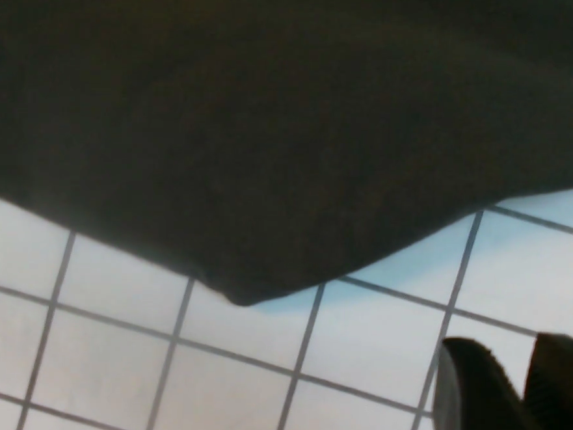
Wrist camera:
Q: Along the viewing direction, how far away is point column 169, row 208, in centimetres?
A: 22.9 centimetres
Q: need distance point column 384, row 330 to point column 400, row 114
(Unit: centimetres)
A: 8.2 centimetres
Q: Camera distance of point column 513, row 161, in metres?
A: 0.218 metres
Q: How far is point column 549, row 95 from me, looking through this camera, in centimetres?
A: 21.6 centimetres
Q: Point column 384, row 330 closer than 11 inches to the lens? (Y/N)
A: Y
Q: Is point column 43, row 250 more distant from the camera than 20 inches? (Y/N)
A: N
